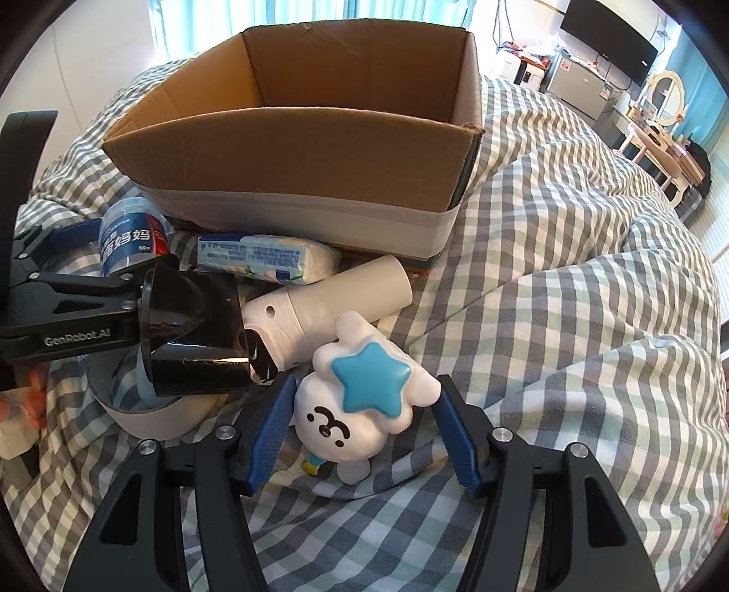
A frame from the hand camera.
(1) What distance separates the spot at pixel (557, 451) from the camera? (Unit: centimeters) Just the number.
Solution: 6.5
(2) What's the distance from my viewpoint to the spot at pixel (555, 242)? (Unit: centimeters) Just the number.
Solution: 16.9
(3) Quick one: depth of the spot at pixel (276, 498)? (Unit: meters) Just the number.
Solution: 0.117
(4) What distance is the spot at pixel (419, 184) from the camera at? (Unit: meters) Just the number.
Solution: 0.103
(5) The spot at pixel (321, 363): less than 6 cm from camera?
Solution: no
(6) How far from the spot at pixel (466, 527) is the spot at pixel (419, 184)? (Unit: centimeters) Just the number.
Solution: 13.3
